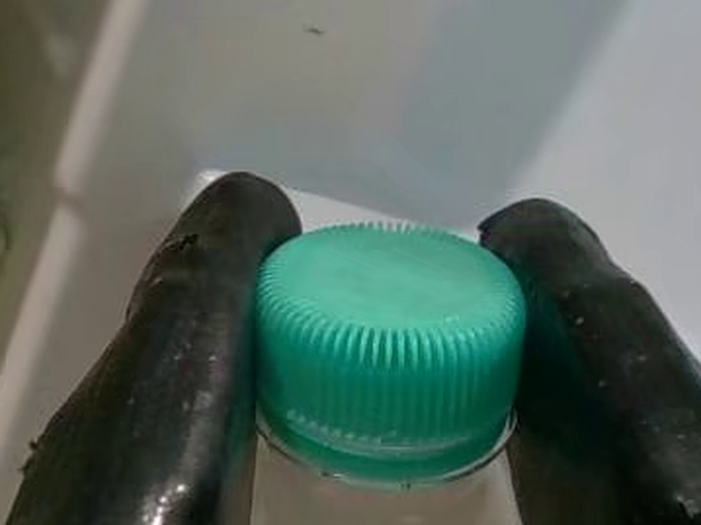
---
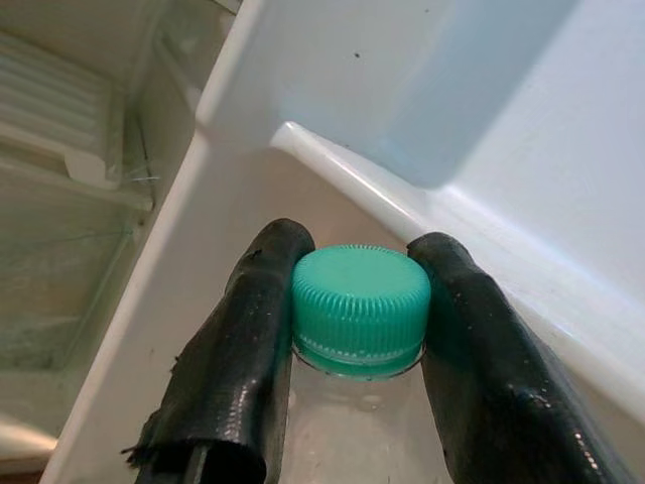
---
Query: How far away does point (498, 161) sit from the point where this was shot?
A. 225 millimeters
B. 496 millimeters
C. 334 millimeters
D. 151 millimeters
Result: D.
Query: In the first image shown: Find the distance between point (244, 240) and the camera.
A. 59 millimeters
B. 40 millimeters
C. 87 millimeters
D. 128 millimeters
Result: C.
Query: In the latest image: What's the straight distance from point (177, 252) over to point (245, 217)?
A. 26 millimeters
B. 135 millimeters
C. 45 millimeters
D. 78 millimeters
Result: A.
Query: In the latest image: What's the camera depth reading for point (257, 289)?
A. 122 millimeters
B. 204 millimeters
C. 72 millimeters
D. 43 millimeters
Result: C.
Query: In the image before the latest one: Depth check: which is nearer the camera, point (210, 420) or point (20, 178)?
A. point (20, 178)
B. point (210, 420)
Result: B.
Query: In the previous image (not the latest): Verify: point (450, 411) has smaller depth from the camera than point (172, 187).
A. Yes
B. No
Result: A.
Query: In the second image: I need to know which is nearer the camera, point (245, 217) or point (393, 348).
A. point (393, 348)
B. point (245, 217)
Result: A.
